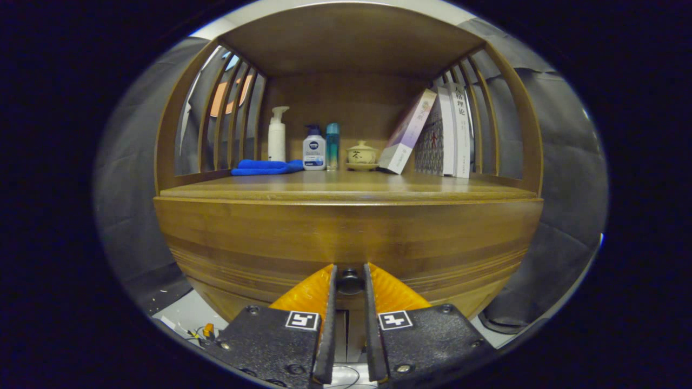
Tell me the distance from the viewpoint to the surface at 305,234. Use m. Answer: 0.127 m.
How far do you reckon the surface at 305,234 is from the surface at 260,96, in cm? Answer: 53.6 cm.
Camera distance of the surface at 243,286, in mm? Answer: 138 mm.
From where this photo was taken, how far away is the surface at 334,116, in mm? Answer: 492 mm.
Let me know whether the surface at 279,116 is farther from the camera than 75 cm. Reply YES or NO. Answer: NO.
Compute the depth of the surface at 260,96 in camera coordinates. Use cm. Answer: 39.8 cm.
